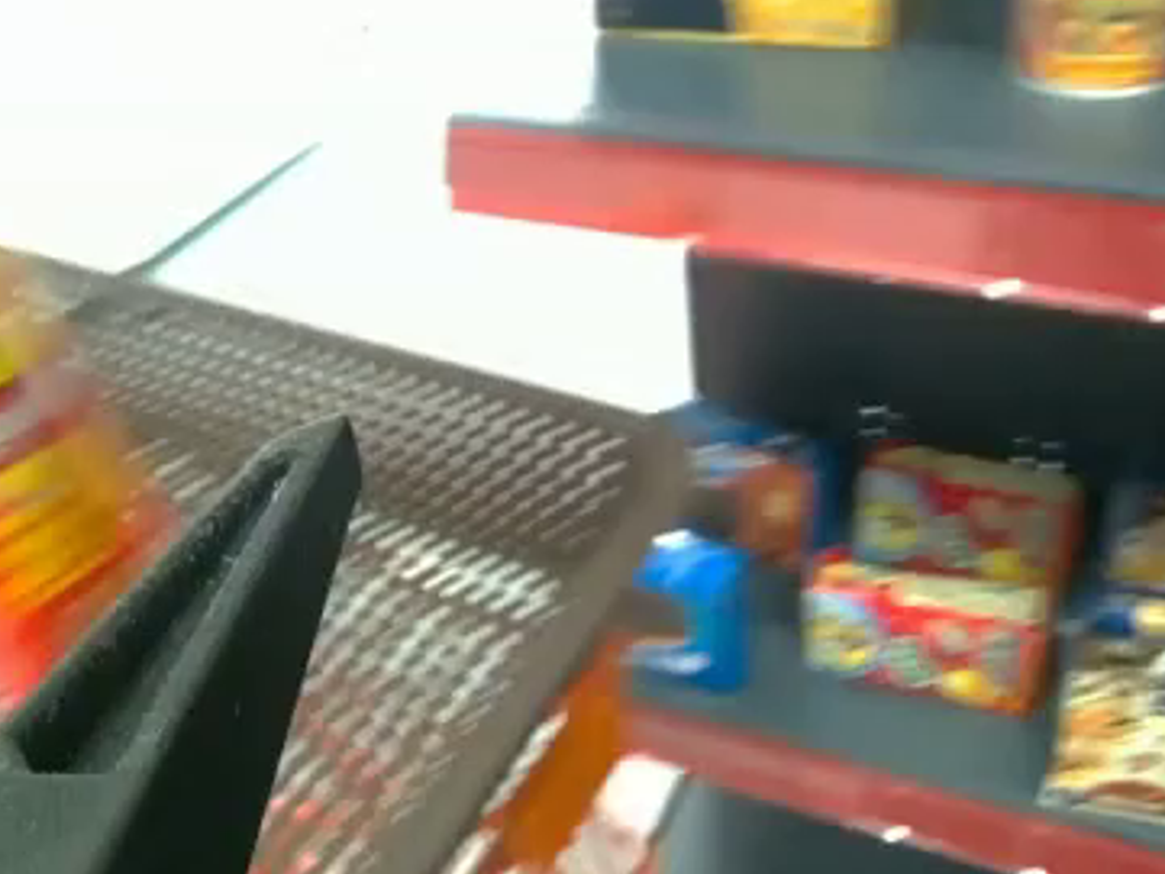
Would shoving the red box at (918,633) rightward bring it closer to the middle of the picture?
no
If the camera pans right, will the red box at (918,633) drift toward the middle of the frame?
yes
